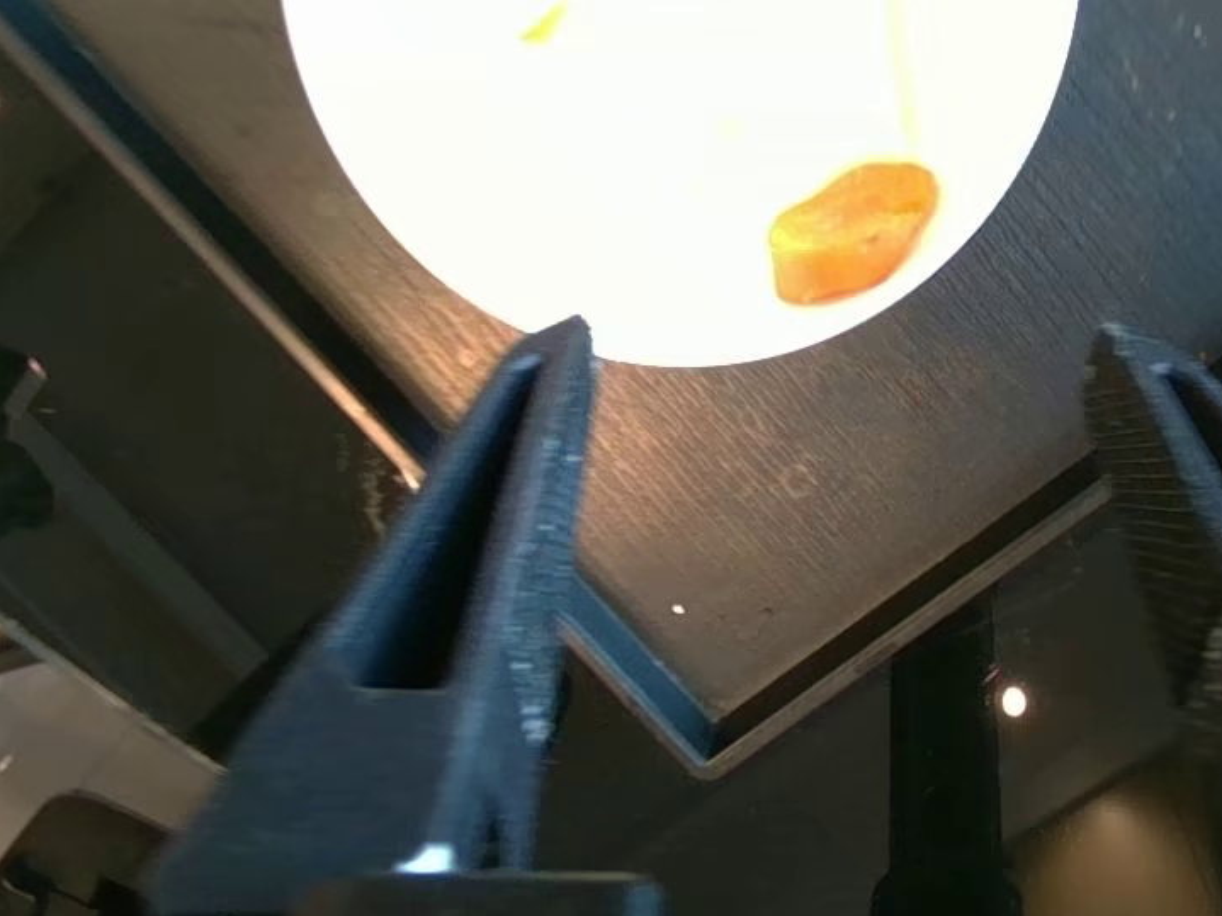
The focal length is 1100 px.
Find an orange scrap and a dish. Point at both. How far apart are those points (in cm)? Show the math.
Orange scrap: pixel (854, 226), depth ≈ 18.4 cm
Dish: pixel (437, 121), depth ≈ 19.1 cm
Offset in the image plane ≈ 7.5 cm
Depth offset = 19.1 - 18.4 = 0.7 cm
Straight-line distance = sqrt(offset in the image plane^2 + depth offset^2) = sqrt(7.5^2 + 0.7^2) = 7.5 cm
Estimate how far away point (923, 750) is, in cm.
24.4
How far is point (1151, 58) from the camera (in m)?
0.198
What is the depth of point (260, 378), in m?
0.242
